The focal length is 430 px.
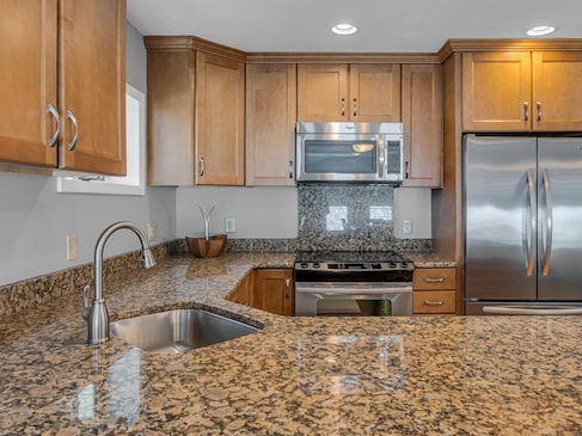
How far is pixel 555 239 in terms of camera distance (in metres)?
2.62

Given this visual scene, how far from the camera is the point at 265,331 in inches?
49.2

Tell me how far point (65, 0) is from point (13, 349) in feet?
3.10

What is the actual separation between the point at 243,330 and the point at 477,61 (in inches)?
92.8

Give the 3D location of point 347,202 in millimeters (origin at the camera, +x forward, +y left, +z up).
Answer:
(3405, -455, 126)

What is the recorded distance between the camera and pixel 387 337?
117 cm

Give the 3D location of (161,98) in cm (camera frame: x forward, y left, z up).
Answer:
(284, 84, 79)

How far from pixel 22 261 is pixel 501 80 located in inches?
111

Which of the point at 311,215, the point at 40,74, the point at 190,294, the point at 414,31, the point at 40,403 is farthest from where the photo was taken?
the point at 311,215

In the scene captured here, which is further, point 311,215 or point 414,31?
point 311,215

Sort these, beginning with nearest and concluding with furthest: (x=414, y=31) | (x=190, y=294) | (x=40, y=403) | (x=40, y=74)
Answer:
(x=40, y=403) → (x=40, y=74) → (x=190, y=294) → (x=414, y=31)

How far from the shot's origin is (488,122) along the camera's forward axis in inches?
108

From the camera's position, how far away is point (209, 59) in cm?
287

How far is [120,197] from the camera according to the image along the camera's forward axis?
2403 millimetres

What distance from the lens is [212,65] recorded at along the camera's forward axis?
2887mm

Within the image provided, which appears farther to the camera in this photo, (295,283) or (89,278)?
(295,283)

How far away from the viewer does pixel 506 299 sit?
2672mm

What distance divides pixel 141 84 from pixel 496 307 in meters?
2.67

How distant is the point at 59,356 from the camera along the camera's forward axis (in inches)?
42.7

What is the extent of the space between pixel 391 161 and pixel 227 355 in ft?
7.25

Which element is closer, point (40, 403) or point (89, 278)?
point (40, 403)

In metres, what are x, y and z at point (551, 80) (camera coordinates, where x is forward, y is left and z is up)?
(2.72, -1.73, 0.91)

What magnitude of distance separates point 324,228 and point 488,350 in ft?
7.85
